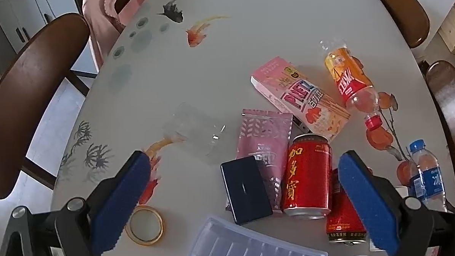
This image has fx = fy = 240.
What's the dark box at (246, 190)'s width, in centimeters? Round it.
about 5 centimeters

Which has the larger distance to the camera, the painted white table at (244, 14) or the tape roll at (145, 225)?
the painted white table

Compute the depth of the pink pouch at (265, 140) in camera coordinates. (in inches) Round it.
about 14 inches

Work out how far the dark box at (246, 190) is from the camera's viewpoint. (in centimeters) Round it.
about 29 centimeters

